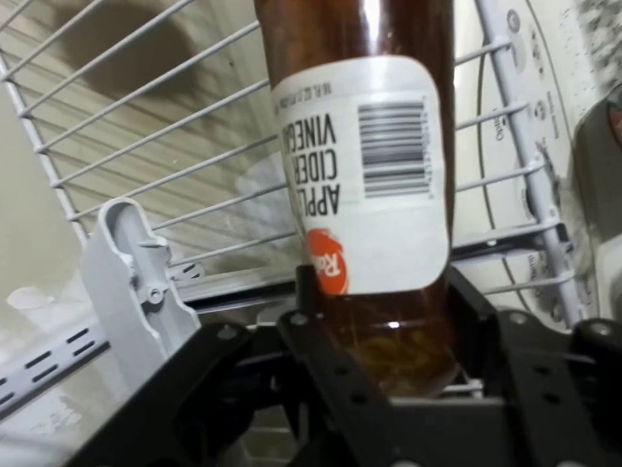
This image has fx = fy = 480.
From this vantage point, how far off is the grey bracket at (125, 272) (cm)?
Close to 27.0 cm.
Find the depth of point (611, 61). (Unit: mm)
It's about 424 mm away.
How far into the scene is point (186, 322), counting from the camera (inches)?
11.7 in, roughly.
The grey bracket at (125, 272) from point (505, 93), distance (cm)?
It comes to 21.5 cm.
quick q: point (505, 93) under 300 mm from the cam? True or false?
true
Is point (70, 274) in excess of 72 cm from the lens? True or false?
false
